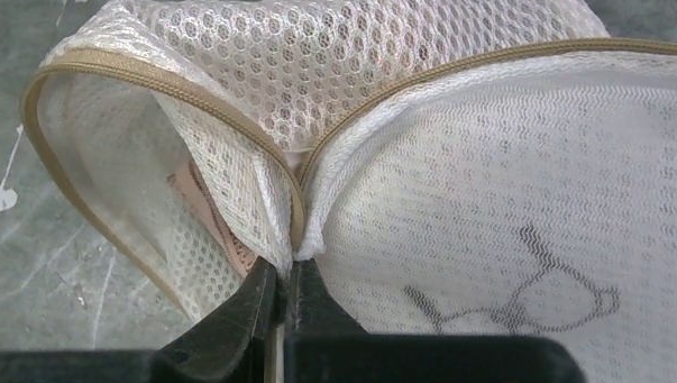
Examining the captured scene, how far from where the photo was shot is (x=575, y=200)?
0.156m

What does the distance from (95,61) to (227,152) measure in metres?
0.044

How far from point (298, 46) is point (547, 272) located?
0.107 meters

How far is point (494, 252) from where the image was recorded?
158 mm

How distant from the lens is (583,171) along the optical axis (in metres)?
0.154

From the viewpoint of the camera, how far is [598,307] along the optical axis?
164 millimetres

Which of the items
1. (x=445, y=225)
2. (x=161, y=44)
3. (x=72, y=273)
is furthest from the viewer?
(x=72, y=273)

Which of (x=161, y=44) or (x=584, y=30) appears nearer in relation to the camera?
(x=161, y=44)

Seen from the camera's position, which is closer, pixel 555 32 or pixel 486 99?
pixel 486 99

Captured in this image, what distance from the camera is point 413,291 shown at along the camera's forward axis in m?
0.164

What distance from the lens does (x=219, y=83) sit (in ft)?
0.472

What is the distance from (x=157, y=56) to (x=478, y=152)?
97 mm

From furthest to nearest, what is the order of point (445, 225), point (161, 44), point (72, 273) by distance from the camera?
1. point (72, 273)
2. point (445, 225)
3. point (161, 44)

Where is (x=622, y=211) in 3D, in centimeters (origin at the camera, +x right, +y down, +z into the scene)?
(8.9, 0.6, 15.7)

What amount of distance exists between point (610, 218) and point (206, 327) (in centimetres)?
13.1

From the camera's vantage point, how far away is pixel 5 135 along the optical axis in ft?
0.897

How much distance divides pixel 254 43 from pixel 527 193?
0.313ft

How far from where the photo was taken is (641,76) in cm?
15.2

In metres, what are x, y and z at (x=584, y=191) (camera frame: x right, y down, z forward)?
(0.076, 0.000, 0.155)

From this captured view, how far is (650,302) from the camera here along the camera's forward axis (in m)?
0.163

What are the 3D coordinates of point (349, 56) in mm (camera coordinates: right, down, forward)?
(3, -41, 149)

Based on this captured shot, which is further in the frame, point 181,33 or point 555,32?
point 555,32

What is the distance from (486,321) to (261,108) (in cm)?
10.2
